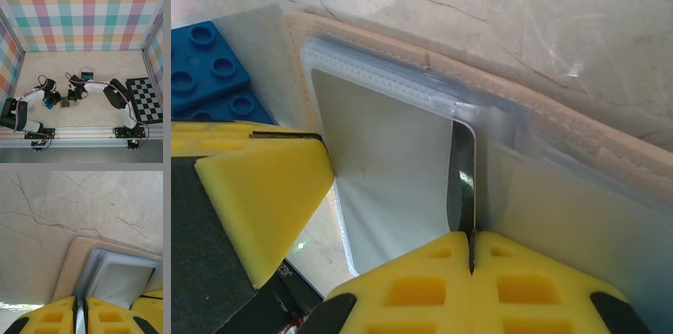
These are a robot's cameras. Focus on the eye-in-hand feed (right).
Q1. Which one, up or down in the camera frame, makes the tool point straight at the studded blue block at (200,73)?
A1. up

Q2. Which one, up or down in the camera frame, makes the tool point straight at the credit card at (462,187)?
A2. up

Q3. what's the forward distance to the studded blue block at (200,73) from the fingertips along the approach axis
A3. 76 mm

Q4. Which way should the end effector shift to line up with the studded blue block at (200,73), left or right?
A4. left

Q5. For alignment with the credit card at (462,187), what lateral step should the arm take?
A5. left: 2 mm

